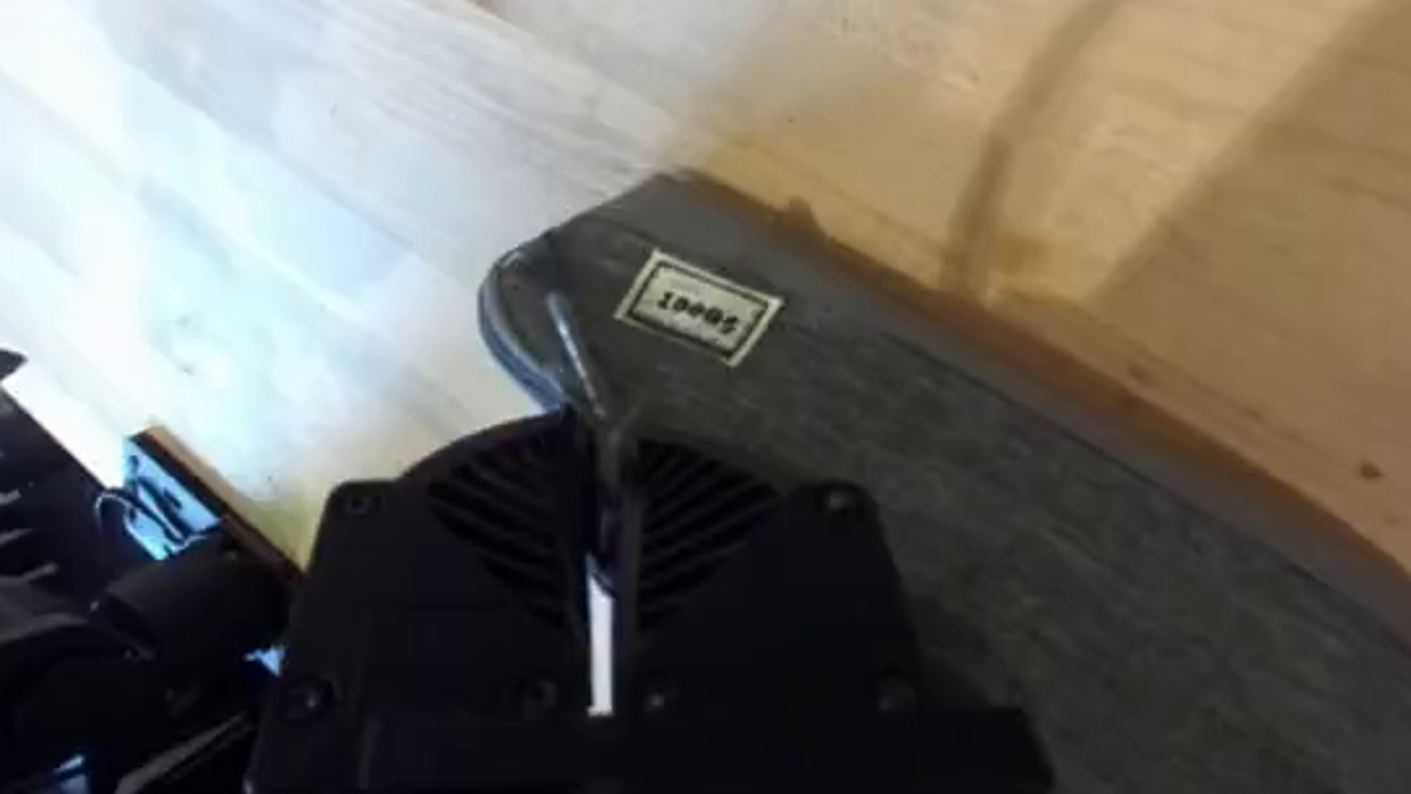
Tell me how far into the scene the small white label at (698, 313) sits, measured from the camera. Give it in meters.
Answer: 0.230m
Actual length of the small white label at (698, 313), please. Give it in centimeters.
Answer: 3.4cm
